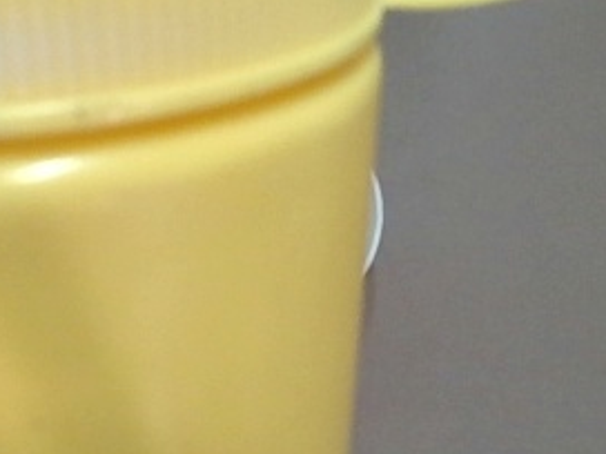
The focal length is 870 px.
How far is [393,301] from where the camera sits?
0.466 metres

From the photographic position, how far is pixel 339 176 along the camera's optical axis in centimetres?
7.4

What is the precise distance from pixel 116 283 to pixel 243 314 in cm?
1.2

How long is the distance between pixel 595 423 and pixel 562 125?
19.9 centimetres

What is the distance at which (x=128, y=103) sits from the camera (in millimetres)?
60

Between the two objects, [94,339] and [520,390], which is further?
[520,390]

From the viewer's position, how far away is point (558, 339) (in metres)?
0.451

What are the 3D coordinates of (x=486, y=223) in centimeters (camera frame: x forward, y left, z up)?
(49.8, -10.1, 0.1)

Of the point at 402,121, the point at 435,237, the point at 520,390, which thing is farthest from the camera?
the point at 402,121

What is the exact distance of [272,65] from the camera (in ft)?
0.217

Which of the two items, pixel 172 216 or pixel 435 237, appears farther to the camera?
pixel 435 237

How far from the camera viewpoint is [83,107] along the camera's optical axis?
0.194 feet

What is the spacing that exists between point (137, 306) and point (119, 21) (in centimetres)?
2.1

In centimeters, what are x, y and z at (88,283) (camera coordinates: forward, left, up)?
(6.3, 1.6, -0.4)

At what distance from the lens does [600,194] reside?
511 millimetres

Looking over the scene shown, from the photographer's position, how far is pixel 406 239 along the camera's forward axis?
49.2cm

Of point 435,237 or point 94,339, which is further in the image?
point 435,237

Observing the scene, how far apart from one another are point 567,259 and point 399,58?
0.183 meters

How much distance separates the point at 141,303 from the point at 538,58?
0.555 meters

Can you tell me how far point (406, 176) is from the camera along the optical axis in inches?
20.51

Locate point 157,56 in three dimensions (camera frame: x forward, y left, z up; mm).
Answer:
(61, 10, 12)

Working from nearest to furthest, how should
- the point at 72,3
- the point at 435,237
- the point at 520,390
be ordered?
the point at 72,3
the point at 520,390
the point at 435,237
